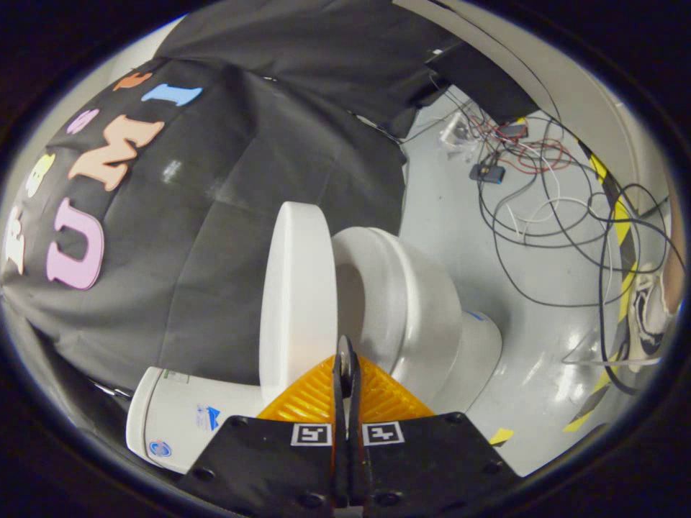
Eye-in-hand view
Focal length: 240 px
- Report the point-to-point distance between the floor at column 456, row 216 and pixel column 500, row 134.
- 14.0 inches
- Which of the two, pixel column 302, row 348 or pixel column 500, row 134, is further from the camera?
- pixel column 500, row 134
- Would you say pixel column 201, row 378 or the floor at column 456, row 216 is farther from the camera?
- the floor at column 456, row 216
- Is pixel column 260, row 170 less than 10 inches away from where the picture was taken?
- nope
